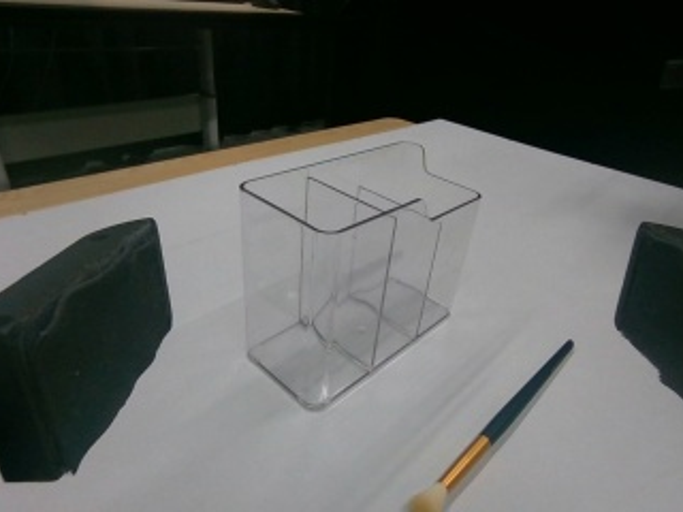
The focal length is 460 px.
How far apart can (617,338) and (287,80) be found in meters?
2.550

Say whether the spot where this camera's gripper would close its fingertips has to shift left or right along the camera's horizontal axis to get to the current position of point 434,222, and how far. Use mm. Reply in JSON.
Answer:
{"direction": "right", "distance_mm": 38}

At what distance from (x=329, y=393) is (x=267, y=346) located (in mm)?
40

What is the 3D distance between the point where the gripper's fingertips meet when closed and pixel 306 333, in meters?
0.113

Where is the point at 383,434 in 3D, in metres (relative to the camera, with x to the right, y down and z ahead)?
(0.020, 0.085, 0.221)

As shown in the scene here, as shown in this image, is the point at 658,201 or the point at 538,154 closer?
the point at 658,201

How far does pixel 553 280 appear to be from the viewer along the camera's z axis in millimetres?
354

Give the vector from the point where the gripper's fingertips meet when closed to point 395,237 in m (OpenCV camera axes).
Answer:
(0.016, -0.004, 0.104)

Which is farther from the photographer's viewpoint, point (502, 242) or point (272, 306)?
point (502, 242)

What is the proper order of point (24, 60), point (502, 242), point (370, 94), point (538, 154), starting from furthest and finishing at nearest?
1. point (24, 60)
2. point (370, 94)
3. point (538, 154)
4. point (502, 242)

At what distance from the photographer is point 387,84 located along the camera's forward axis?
139.4 cm

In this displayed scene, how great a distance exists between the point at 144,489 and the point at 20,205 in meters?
0.337

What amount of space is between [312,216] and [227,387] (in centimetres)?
9.9

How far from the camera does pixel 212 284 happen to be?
31.5cm

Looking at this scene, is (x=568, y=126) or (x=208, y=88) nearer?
(x=568, y=126)

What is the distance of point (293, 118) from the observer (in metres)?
2.732

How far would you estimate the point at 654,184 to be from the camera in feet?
1.860

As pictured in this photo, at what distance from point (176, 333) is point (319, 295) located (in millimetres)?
119

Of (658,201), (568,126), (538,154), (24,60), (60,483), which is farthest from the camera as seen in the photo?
(24,60)

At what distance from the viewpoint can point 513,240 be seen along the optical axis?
409mm

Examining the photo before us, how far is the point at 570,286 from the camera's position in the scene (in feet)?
1.142

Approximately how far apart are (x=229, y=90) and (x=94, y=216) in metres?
2.192

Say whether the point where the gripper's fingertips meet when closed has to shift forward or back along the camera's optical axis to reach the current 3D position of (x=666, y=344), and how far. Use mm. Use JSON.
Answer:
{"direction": "back", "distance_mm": 28}

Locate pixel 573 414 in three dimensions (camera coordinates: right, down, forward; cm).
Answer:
(12.2, 8.4, 23.8)

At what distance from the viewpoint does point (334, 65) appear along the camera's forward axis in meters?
1.609

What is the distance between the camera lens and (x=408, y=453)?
212 millimetres

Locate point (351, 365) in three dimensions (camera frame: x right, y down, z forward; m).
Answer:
(0.005, 0.055, 0.233)
